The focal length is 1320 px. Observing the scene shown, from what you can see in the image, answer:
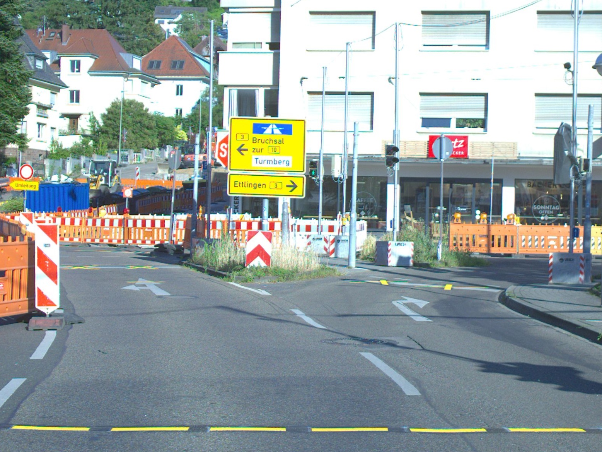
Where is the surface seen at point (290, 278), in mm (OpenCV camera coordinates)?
(-198, 1032, 26207)

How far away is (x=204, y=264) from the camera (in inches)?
1227

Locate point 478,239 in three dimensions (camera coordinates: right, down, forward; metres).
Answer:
(5.66, 0.42, 42.24)

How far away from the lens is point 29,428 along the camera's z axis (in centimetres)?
907

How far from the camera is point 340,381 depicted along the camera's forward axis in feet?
37.7

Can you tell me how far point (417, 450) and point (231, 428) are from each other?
1483mm

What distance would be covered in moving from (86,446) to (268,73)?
42826 millimetres

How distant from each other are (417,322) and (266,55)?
33.9 metres

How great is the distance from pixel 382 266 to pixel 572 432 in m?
23.3

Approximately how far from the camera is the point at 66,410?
392 inches

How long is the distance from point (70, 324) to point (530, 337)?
5581 millimetres

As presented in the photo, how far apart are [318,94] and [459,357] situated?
36613mm

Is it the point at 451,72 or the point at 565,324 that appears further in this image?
the point at 451,72

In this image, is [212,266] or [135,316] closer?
[135,316]

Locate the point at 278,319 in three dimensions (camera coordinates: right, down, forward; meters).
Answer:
(-0.31, 1.27, 18.11)

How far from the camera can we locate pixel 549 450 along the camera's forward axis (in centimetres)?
854

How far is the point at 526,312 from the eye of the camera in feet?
66.2

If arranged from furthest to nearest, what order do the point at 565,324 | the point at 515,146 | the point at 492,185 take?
the point at 492,185, the point at 515,146, the point at 565,324

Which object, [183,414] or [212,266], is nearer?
[183,414]

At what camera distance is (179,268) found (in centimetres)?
3089

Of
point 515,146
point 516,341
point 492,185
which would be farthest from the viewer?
point 492,185

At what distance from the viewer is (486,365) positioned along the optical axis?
508 inches

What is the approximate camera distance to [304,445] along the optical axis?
855 centimetres
